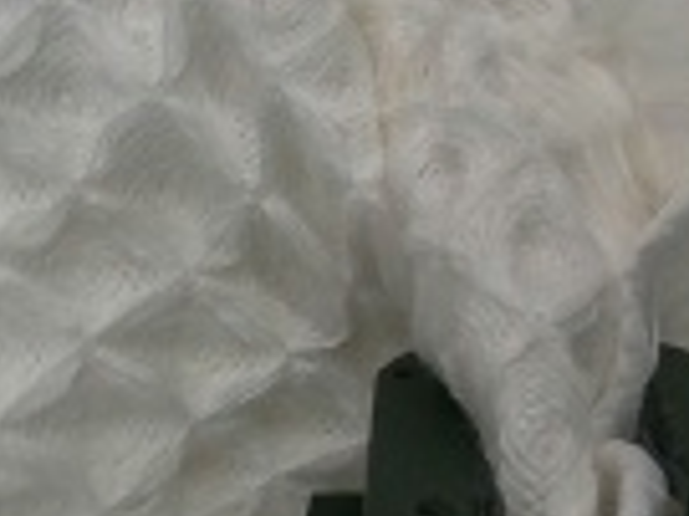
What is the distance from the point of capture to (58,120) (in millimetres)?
137

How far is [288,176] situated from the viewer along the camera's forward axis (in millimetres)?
124

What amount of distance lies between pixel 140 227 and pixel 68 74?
0.072 feet

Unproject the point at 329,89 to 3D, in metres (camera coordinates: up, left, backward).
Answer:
(0.018, 0.001, -0.122)

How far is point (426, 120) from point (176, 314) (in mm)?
37

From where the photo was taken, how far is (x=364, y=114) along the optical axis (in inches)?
4.74

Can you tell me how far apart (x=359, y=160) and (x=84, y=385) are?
0.129ft

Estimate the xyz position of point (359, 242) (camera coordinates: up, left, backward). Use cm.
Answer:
(0.1, -0.2, -11.3)

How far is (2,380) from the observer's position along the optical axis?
12.3 cm

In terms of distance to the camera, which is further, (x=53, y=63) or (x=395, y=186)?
(x=53, y=63)

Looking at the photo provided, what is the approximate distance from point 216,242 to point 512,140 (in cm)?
3.9

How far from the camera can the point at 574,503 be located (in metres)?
0.078

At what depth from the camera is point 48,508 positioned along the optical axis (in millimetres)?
120

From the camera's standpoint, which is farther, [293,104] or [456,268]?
[293,104]

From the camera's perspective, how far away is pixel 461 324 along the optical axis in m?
0.090

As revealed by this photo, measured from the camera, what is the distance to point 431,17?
0.439 ft

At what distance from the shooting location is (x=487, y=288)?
0.295ft

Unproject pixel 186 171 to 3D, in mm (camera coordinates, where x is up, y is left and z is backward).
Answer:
(10, 18, -131)

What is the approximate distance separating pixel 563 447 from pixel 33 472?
0.210ft

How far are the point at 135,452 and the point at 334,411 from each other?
0.022m
